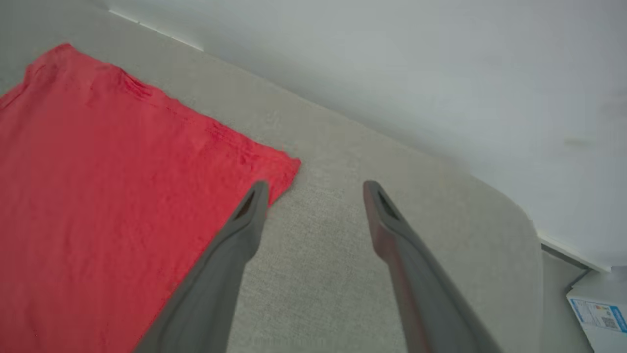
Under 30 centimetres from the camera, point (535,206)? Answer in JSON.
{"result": false}

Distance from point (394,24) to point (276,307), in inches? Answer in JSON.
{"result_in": 14.8}

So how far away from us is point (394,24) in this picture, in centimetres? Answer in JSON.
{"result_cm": 32.3}

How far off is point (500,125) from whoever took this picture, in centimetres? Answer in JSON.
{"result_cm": 38.1}

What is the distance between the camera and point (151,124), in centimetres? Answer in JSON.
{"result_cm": 26.6}

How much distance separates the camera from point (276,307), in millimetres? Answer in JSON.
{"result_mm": 221}

